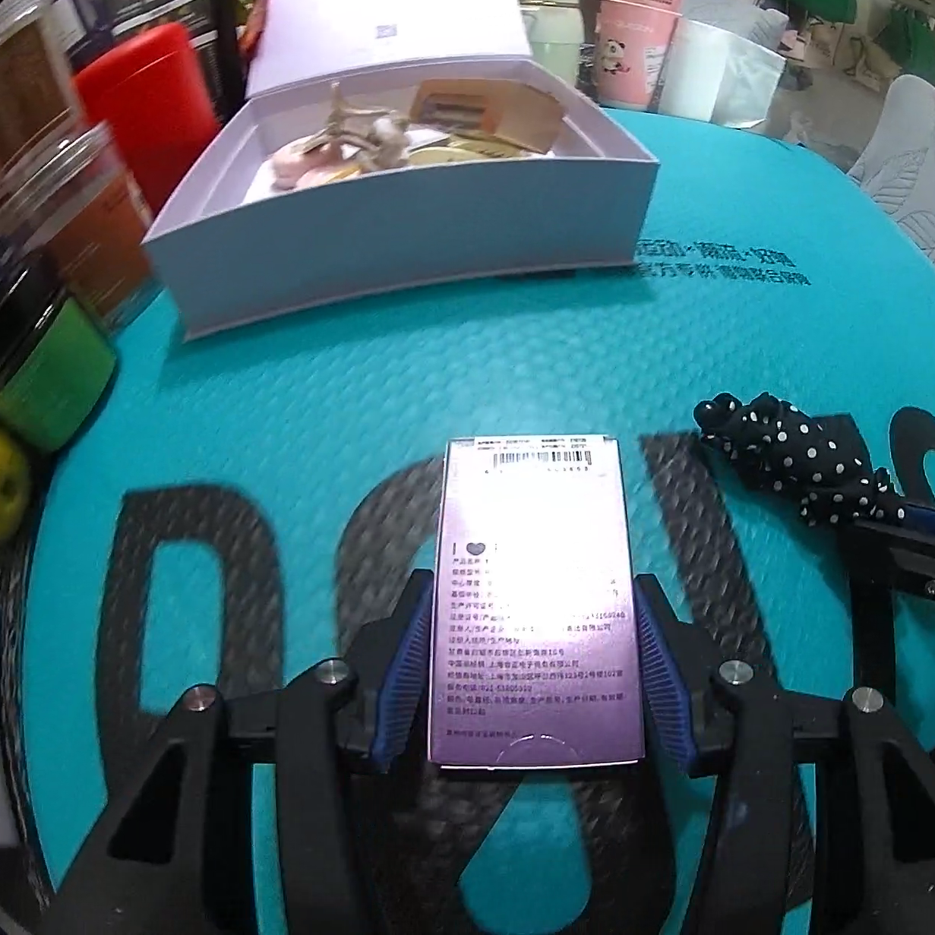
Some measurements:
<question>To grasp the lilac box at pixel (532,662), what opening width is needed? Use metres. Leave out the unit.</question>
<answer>0.049</answer>
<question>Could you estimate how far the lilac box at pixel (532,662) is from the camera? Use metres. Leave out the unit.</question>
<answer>0.102</answer>
